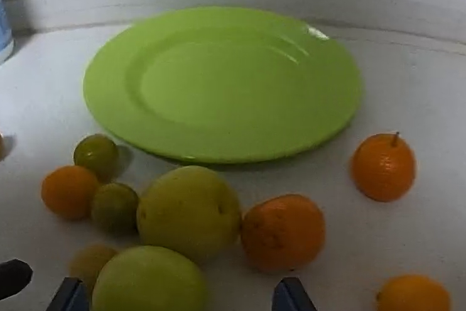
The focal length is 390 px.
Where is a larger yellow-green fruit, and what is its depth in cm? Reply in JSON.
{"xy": [189, 213], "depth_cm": 17.5}
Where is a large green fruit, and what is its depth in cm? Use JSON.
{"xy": [151, 300], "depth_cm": 14.5}
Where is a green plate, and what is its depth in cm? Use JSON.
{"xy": [339, 119], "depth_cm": 24.4}
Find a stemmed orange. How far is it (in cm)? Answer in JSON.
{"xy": [383, 168], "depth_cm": 20.2}
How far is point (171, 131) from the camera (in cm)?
25.6
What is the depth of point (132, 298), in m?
0.146
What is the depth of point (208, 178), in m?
0.186
